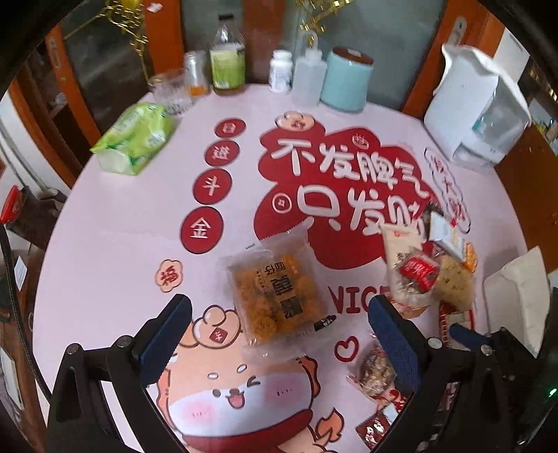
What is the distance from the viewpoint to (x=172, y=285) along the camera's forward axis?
211 mm

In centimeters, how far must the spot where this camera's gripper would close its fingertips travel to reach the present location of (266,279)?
5.6

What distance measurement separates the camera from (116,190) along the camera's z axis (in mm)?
260

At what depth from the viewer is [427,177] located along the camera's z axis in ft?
1.07

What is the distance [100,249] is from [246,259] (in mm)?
213

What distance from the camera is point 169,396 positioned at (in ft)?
0.51

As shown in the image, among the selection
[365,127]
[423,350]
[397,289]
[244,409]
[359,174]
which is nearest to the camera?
[423,350]

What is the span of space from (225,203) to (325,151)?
0.18 metres

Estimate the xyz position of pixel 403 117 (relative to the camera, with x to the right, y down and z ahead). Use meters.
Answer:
(0.327, -0.307, 0.422)

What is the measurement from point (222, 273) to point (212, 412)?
15.5 cm

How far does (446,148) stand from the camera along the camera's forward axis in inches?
13.73

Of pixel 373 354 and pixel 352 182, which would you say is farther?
pixel 352 182

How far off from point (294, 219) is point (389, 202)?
0.15 metres

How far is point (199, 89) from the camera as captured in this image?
35.9 centimetres

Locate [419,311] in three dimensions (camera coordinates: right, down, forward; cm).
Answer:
(17.4, 9.2, 20.9)

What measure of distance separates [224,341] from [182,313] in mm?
118

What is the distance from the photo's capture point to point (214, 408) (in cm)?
15.8

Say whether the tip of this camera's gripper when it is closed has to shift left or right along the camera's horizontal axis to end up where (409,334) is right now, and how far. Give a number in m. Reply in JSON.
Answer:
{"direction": "right", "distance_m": 0.054}

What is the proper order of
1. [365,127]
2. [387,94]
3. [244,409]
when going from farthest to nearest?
[387,94], [365,127], [244,409]

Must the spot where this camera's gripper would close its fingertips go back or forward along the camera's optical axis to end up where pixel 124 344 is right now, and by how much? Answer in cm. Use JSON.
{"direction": "back", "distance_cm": 7.0}

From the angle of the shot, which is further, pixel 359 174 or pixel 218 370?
pixel 359 174

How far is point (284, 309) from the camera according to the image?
6.82 inches

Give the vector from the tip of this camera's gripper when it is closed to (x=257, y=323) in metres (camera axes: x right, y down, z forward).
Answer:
(-0.016, 0.038, 0.039)

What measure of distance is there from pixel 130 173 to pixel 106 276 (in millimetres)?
163

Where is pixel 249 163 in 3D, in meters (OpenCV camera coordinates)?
(-0.040, -0.104, 0.294)

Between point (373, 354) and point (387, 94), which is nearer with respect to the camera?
point (373, 354)

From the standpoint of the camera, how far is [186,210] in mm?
252
